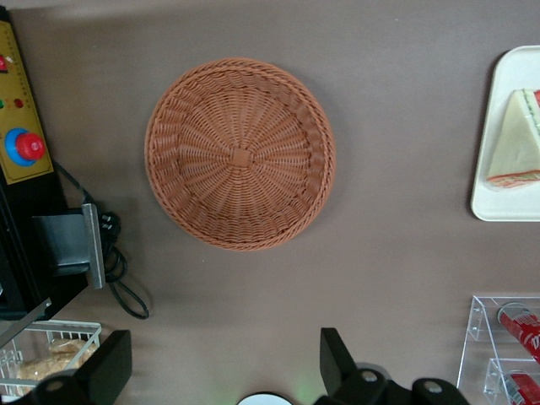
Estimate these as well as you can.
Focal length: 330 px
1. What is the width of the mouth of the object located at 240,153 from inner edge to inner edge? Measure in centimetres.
~27.3 centimetres
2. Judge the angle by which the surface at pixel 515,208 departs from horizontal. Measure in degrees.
~1°
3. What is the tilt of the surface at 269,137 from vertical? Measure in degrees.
~89°
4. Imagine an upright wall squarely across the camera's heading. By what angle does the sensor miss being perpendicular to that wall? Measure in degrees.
~18°
